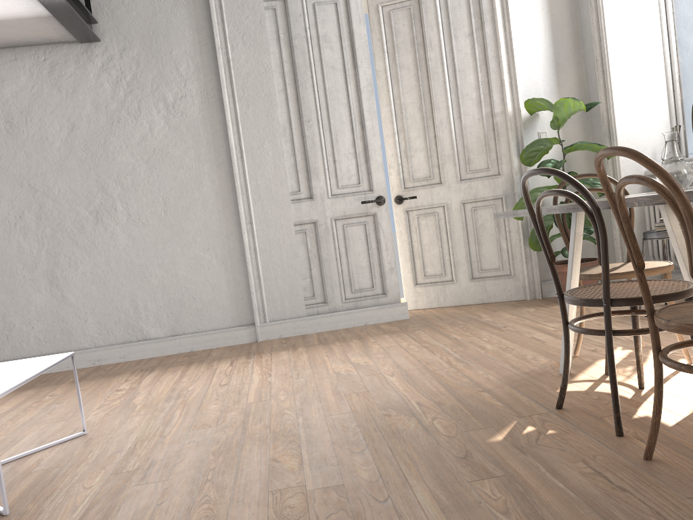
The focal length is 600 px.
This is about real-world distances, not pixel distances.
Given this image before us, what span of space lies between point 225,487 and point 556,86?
14.2ft

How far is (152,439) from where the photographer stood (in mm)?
2621

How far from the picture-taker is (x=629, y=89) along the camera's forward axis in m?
4.69

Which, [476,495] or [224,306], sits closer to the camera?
[476,495]

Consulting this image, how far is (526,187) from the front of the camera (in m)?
2.21

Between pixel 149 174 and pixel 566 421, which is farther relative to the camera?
pixel 149 174

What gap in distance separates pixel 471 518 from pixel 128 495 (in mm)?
1163

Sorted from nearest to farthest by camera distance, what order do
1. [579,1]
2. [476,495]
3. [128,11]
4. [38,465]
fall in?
[476,495]
[38,465]
[128,11]
[579,1]

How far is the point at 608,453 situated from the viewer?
187cm

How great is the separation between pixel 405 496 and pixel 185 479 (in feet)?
2.71

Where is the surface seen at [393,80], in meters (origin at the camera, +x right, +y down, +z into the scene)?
(0.41, -1.61, 5.23)

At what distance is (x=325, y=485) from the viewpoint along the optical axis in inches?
75.0

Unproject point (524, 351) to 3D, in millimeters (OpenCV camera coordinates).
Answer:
(980, 475, 3298)

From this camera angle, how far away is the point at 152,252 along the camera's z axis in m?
4.68

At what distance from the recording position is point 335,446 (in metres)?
2.24

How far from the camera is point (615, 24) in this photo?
4.66 m

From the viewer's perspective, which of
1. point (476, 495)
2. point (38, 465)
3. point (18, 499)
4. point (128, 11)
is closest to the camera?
point (476, 495)

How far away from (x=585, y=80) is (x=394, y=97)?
1.60 meters

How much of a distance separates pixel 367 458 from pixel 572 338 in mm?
1167

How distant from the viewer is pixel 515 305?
486 centimetres

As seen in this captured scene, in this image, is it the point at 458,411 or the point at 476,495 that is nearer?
the point at 476,495

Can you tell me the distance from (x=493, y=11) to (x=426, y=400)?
3.61 m

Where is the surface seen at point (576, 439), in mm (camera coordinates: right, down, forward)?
(772, 583, 2011)
